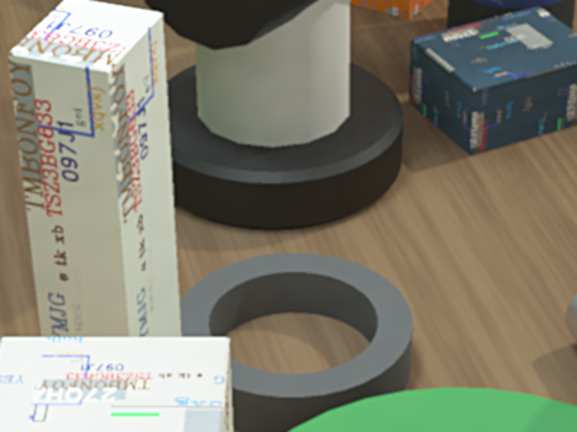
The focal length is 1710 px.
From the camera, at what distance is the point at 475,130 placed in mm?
917

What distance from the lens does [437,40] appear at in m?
0.948

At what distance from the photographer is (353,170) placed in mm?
859

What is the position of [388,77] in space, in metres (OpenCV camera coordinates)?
(0.058, -0.081, 0.999)

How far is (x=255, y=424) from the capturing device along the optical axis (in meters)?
0.731

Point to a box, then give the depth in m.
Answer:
(98,172), 0.629 m

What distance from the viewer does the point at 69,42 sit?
61.9 cm

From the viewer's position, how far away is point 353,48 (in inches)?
40.54

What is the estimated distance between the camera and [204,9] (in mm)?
818

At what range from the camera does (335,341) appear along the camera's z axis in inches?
31.13

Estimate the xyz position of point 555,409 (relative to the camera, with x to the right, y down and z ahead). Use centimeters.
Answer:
(11.2, 8.1, 71.1)
